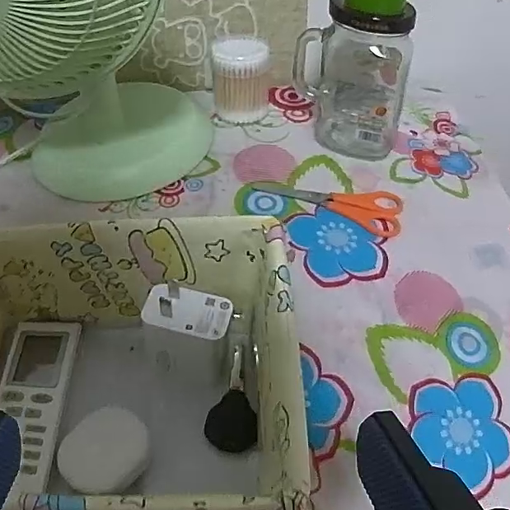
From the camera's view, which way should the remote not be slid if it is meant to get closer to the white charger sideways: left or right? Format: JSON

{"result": "left"}

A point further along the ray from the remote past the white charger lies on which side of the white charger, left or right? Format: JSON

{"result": "right"}

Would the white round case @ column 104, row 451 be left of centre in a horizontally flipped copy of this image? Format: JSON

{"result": "no"}

